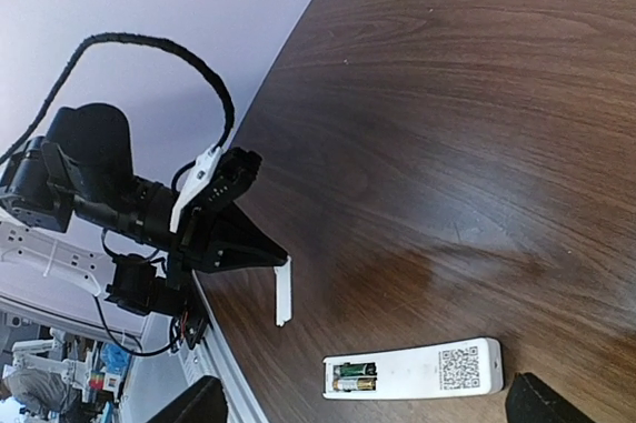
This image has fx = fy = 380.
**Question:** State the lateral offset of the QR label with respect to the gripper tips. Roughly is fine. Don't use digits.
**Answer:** two inches to the right

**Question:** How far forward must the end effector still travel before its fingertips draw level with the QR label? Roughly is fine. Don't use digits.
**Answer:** four inches

